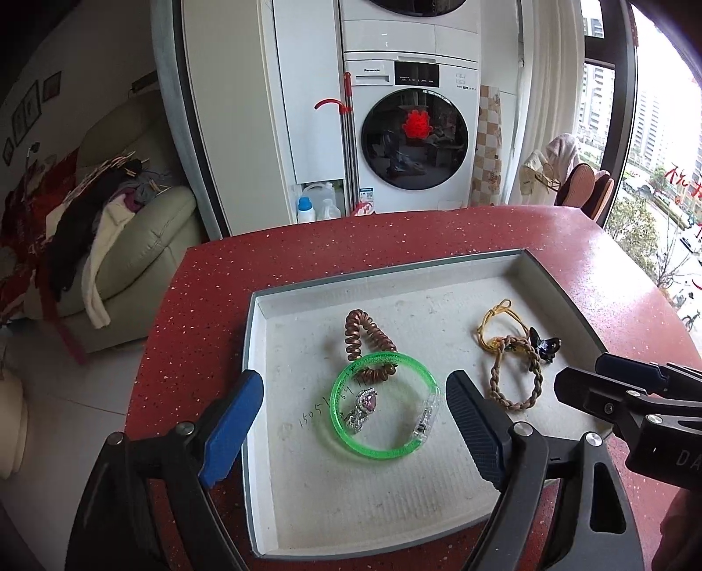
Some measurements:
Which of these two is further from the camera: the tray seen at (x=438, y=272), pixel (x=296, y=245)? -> Pixel (x=296, y=245)
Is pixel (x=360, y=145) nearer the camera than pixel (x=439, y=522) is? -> No
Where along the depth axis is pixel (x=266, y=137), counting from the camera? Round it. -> 73 cm
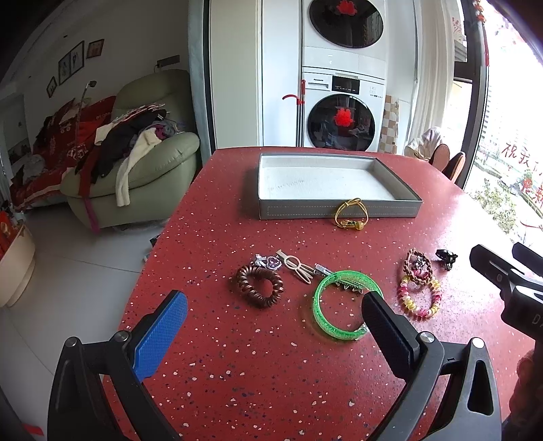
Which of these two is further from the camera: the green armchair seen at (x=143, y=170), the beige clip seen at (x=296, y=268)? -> The green armchair
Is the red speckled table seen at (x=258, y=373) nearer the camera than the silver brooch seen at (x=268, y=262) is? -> Yes
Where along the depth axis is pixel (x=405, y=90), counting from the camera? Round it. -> 114 cm
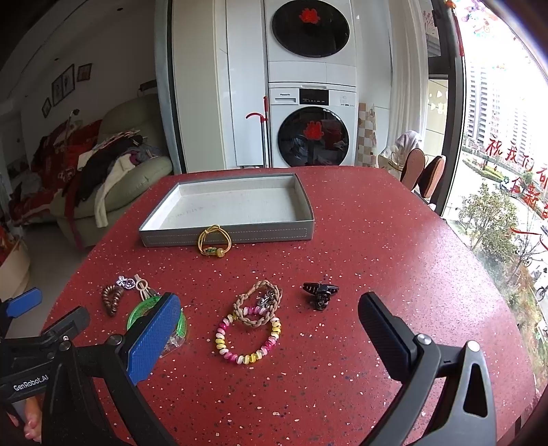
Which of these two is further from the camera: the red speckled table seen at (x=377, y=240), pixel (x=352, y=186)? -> Pixel (x=352, y=186)
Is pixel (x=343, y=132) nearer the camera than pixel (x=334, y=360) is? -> No
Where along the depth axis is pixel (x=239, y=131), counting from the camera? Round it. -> 135 cm
